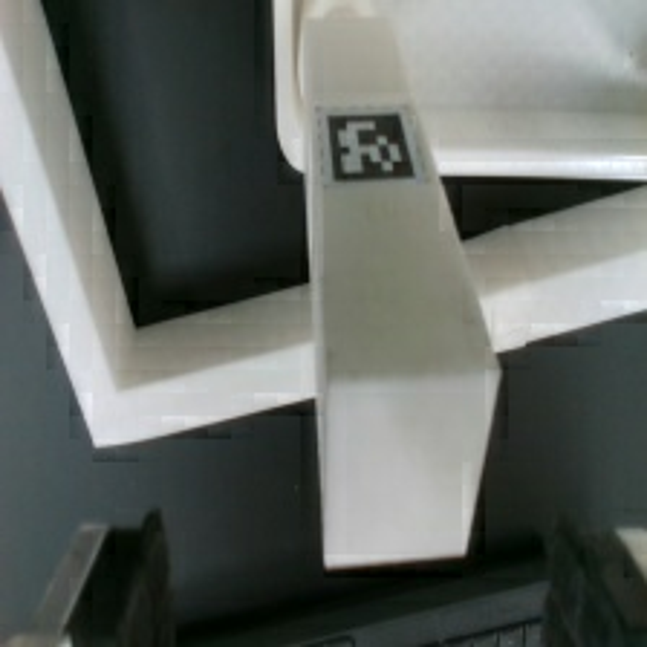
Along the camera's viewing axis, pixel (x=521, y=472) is 30.4 centimetres out.
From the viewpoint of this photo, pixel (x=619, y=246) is 21.8 centimetres away.
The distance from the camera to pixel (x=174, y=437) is 28.3 centimetres.
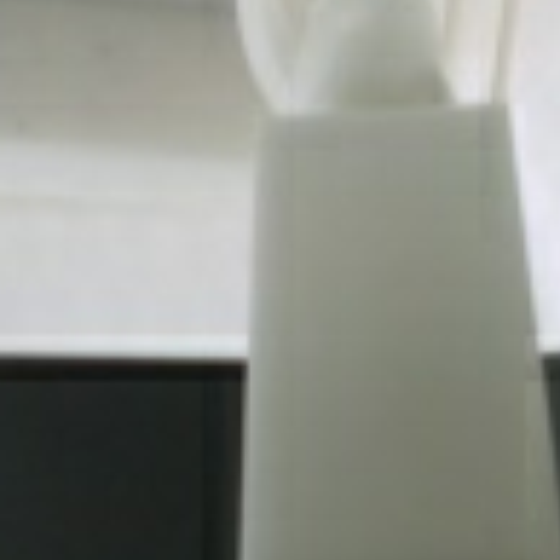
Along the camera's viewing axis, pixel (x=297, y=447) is 8.8 centimetres out.
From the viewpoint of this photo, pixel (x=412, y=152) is 10.1 centimetres away.
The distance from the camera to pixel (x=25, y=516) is 23.9 centimetres.
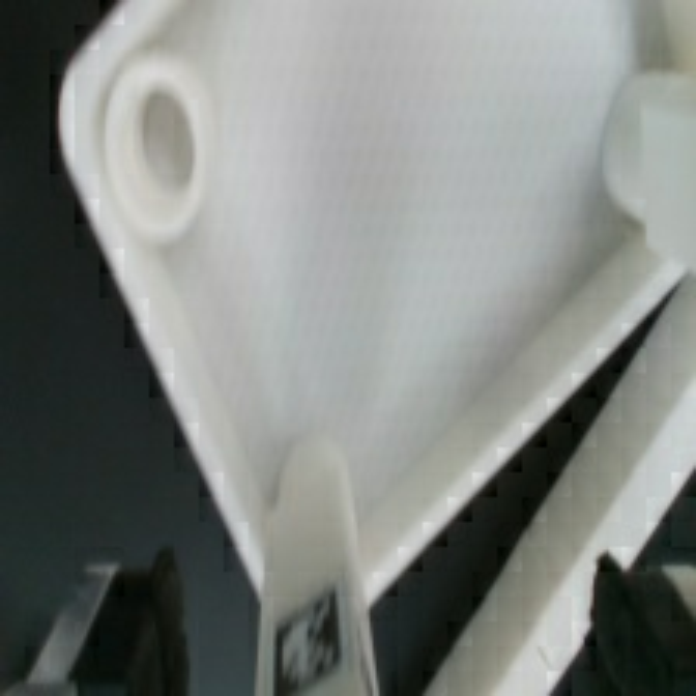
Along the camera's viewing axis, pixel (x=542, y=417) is 20.0 centimetres out.
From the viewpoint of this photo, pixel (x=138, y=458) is 21.4 centimetres away.
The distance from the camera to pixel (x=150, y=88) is 16.9 centimetres.
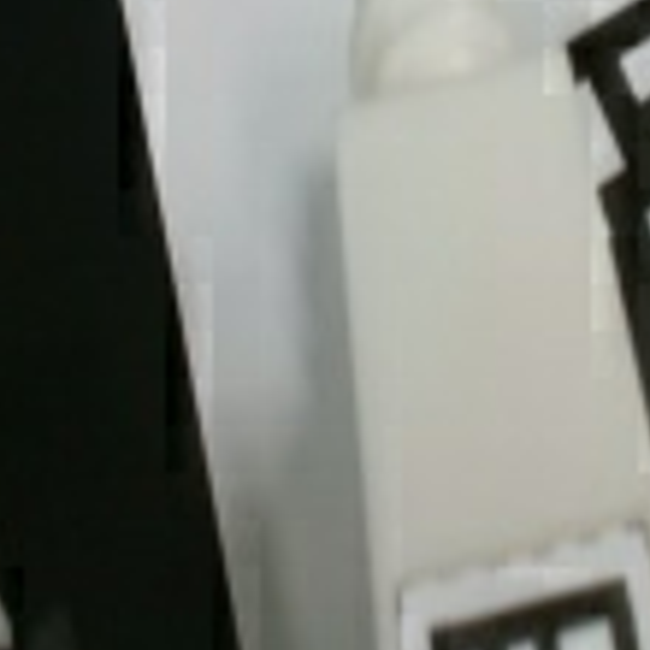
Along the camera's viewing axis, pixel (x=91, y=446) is 14.0 centimetres out.
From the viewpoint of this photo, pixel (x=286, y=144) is 15.5 centimetres away.
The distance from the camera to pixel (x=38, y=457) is 14.1 centimetres.
